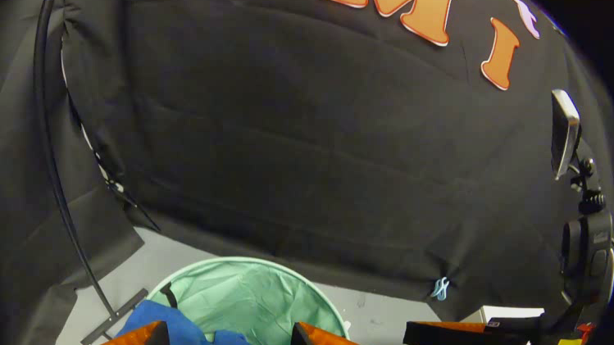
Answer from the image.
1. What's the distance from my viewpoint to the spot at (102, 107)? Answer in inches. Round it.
23
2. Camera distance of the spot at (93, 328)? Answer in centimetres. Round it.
48
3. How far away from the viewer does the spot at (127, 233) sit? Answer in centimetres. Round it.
79
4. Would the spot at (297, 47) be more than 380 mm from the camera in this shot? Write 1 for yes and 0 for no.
1
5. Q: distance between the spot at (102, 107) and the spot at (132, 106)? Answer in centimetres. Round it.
11
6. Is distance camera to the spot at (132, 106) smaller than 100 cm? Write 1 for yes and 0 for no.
1
